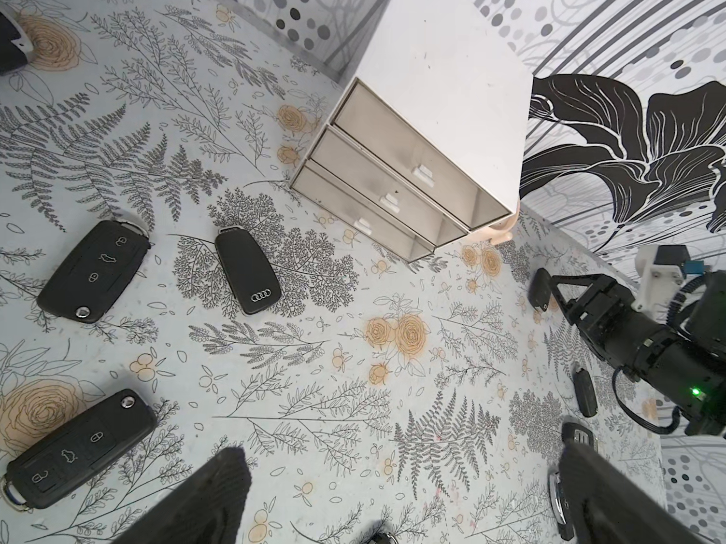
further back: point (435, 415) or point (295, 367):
point (435, 415)
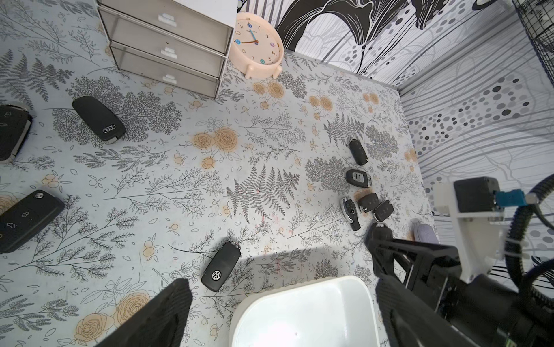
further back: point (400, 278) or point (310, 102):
point (310, 102)
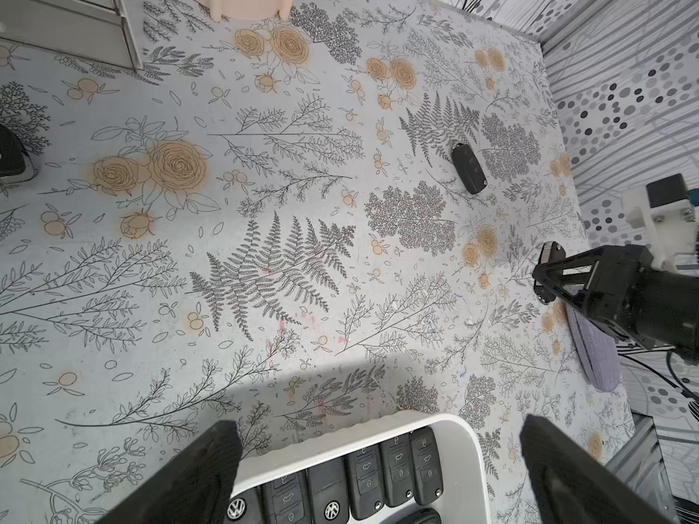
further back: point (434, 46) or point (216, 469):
point (434, 46)
